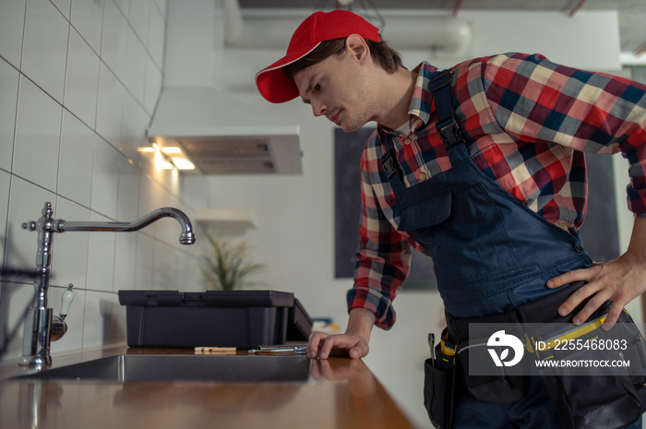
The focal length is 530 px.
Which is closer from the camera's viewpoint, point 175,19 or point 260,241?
point 175,19

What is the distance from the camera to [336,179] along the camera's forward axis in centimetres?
359

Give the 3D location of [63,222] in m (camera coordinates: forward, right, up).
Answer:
(1.10, -0.54, -0.02)

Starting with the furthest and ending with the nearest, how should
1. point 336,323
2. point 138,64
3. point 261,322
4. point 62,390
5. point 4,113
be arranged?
point 336,323, point 138,64, point 261,322, point 4,113, point 62,390

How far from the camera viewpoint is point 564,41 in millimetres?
3754

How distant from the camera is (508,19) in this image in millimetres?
3781

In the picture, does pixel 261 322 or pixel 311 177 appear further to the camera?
pixel 311 177

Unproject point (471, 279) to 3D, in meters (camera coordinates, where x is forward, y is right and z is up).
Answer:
(1.04, 0.29, -0.13)

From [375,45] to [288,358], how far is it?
74 centimetres

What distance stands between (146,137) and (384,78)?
113 cm

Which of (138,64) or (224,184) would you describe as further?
(224,184)

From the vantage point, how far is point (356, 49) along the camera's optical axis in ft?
3.93

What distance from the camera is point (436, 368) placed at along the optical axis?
1191 millimetres

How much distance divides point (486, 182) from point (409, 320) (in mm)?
2525

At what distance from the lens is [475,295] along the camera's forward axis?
3.39 feet

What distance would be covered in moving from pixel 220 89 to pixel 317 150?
146 centimetres

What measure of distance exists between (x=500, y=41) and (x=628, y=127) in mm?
3154

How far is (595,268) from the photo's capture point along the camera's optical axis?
96 centimetres

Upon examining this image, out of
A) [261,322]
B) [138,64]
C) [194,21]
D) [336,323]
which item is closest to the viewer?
[261,322]

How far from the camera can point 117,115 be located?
1.70 m

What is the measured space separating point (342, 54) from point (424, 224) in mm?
415

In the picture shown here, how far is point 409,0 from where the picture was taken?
3.62 metres

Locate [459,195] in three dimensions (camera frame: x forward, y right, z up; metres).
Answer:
(1.07, 0.28, 0.04)
